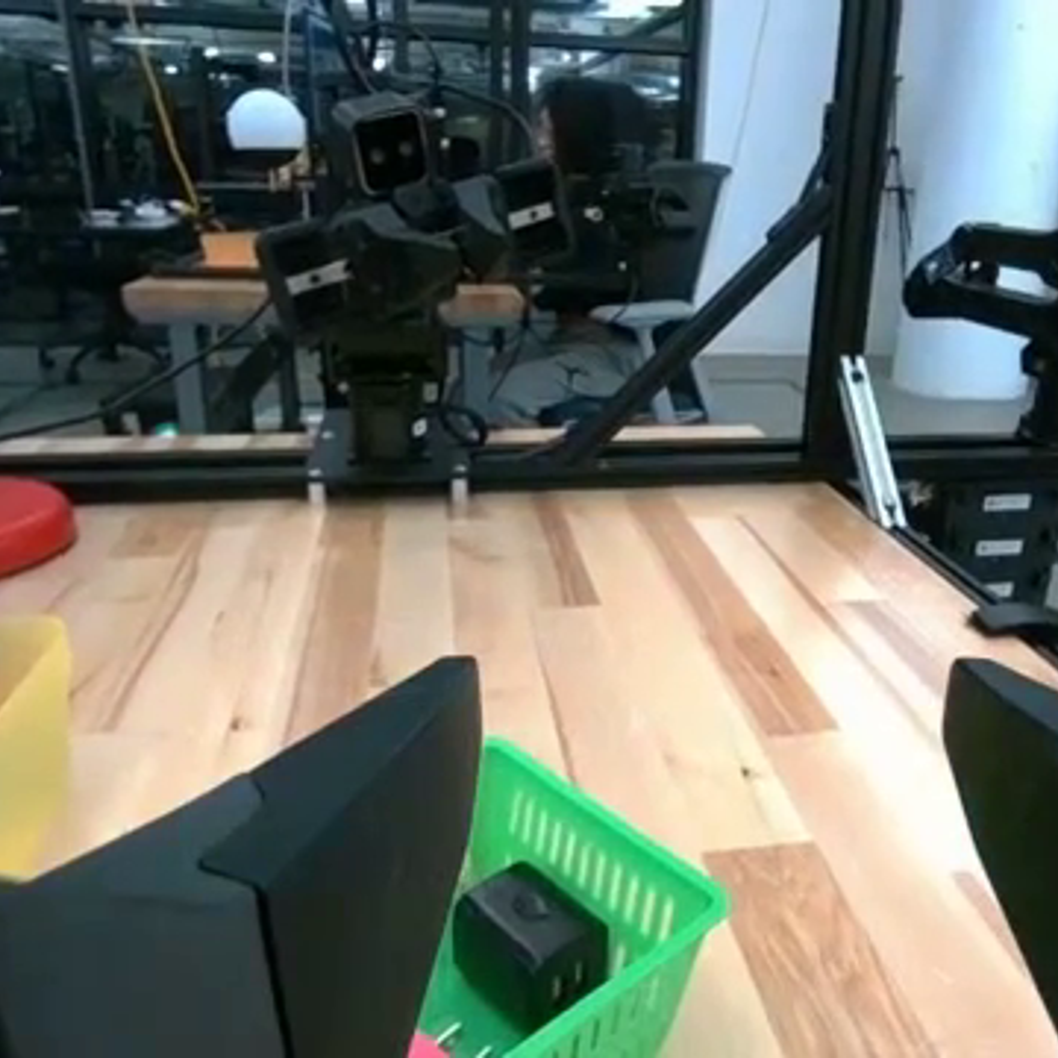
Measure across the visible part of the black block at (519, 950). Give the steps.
Actual span ≈ 3.8 cm
Opposite edges: (480, 990), (569, 901)
Span in the image = sqrt((569 - 480)^2 + (990 - 901)^2) = 126 px
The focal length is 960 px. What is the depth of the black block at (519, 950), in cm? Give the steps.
Depth = focal length * actual span / span in the image = 960 * 3.8 / 126 = 29.0 cm
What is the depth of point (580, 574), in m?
0.623
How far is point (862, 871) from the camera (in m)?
0.365
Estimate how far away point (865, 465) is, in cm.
75.3
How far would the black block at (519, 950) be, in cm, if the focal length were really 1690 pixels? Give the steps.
Depth = focal length * actual span / span in the image = 1690 * 3.8 / 126 = 51.0 cm
